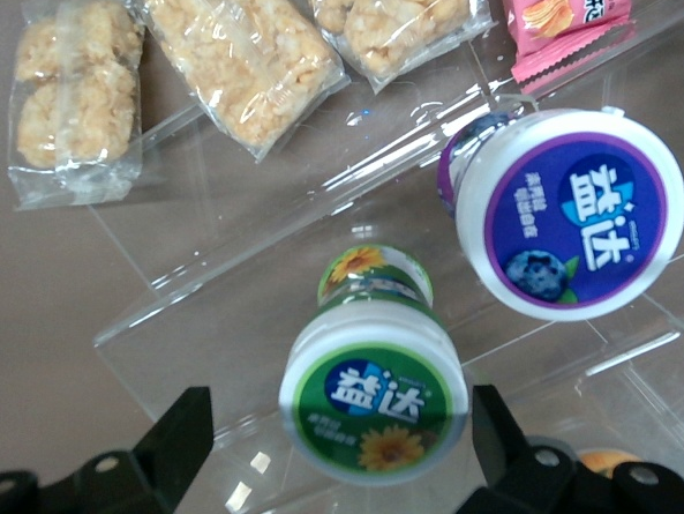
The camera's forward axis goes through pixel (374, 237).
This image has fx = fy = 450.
Q1. How far is the blue-lidded canister from the fingertips along the camera's axes (x forward, y right, z up)? Express x, y, z in inches as the signed offset from the fingertips to it.
A1. -1.8, 2.2, 2.3

Q2. Find x, y, z, in inches, such that the green gum is at the fingertip point plus (x, y, z) along the camera axes x forward, y right, z up.
A2. -1.2, 0.4, 0.4

